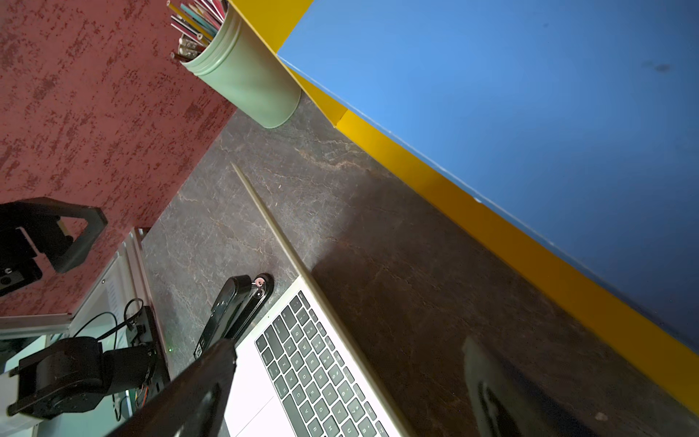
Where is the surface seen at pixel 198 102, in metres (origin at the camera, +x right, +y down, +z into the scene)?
(-0.323, -0.231, 0.539)

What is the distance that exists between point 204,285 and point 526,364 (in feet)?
1.56

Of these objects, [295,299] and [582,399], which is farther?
[295,299]

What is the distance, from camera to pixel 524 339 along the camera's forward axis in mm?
228

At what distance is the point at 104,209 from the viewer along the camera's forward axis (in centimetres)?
54.6

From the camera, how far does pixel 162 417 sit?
0.06 m

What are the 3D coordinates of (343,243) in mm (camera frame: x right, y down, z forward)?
(-2, 37, 337)

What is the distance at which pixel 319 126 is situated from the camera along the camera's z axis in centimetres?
41.2

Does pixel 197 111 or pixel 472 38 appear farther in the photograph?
pixel 197 111

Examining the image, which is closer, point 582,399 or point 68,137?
point 582,399

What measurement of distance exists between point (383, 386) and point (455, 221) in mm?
189

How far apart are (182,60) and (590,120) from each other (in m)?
0.43

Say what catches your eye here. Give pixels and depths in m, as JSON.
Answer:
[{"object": "lid", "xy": [272, 230], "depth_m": 0.398}]

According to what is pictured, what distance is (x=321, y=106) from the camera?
1.123 feet

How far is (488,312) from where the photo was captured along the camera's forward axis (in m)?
0.24

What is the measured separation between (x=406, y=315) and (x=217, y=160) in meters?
0.47

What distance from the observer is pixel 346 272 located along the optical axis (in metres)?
0.33

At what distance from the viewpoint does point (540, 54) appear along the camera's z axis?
0.474 ft
